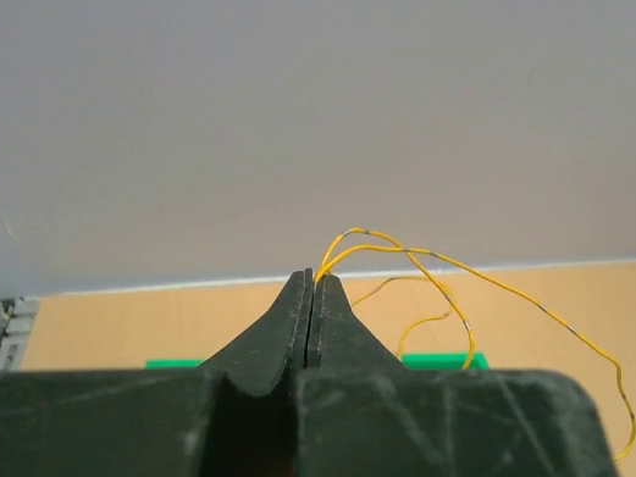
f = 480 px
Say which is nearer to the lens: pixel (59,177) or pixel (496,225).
pixel (59,177)
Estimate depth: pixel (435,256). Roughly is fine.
74 centimeters
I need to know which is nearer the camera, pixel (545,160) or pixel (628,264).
pixel (545,160)
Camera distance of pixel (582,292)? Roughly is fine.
76 centimeters
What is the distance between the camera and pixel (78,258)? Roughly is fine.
61 centimeters
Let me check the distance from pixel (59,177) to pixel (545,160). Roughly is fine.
62 centimeters
